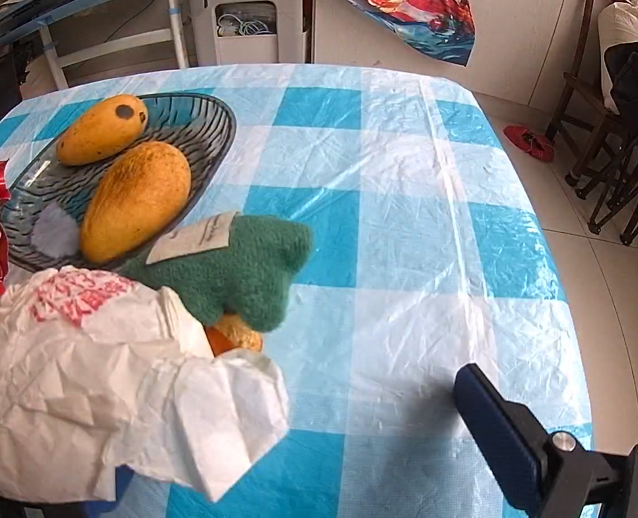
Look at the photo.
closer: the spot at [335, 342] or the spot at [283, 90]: spot at [335, 342]
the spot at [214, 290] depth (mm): 106
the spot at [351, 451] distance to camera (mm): 96
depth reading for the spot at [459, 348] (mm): 117
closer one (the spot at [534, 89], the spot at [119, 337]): spot at [119, 337]
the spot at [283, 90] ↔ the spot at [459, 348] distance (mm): 208
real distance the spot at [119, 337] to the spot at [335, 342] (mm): 74
